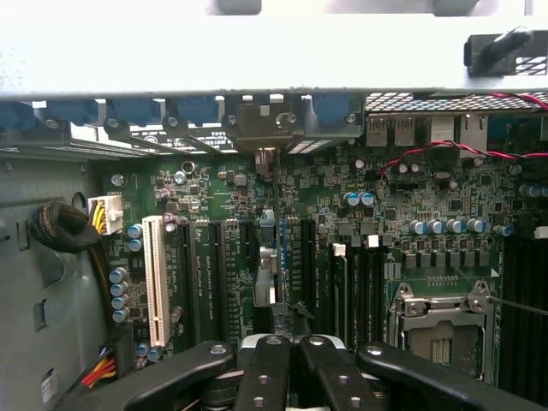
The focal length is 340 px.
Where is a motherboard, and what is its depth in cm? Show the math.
Location: (389, 253)
Endpoints: (109, 237), (503, 254)
Span in pixels = sqrt((503 - 109)^2 + (254 - 237)^2) = 394 px
True span ≈ 27.4 cm
Depth = focal length * true span / span in pixels = 340 * 27.4 / 394 = 23.6 cm
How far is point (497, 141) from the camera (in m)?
0.225
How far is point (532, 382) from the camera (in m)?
0.244
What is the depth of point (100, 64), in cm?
7.2
